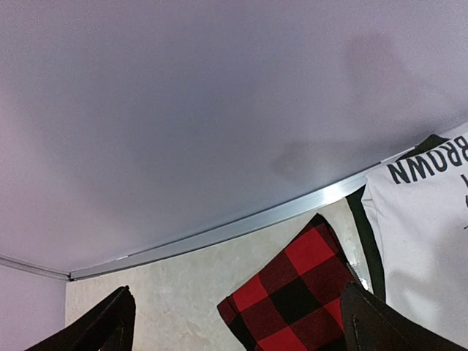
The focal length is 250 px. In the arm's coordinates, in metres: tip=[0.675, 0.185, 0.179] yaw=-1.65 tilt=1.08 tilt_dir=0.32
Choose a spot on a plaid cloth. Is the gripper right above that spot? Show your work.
Plaid cloth: at (285, 310)
Spot straight below the gripper: (335, 295)
Offset right in the image ≈ -0.049 m
Offset up in the image ≈ -0.009 m
Image right, in the arm's axes = (cos(yaw), sin(yaw)) = (cos(-1.65), sin(-1.65)) = (-0.079, -0.997)
Image up, in the arm's axes = (-sin(yaw), cos(yaw)) = (0.997, -0.079)
Move = offset right × image right + offset up × image up = -0.049 × (-0.079, -0.997) + (-0.009) × (0.997, -0.079) = (-0.005, 0.050) m
New position = tip + move = (0.675, 0.185) + (-0.005, 0.050) = (0.670, 0.235) m
Distance to move = √((-0.005)² + 0.050²) = 0.050 m
Lined up (within 0.02 m)? 0.050 ≥ 0.02, so no
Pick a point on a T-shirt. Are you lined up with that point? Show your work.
T-shirt: at (414, 197)
Spot straight below the gripper: (335, 295)
Offset right in the image ≈ 0.087 m
Offset up in the image ≈ 0.062 m
Image right, in the arm's axes = (cos(yaw), sin(yaw)) = (cos(-1.65), sin(-1.65)) = (-0.079, -0.997)
Image up, in the arm's axes = (-sin(yaw), cos(yaw)) = (0.997, -0.079)
Move = offset right × image right + offset up × image up = 0.087 × (-0.079, -0.997) + 0.062 × (0.997, -0.079) = (0.055, -0.092) m
New position = tip + move = (0.675, 0.185) + (0.055, -0.092) = (0.730, 0.093) m
Distance to move = √(0.055² + (-0.092)²) = 0.107 m
Lined up (within 0.02 m)? 0.107 ≥ 0.02, so no
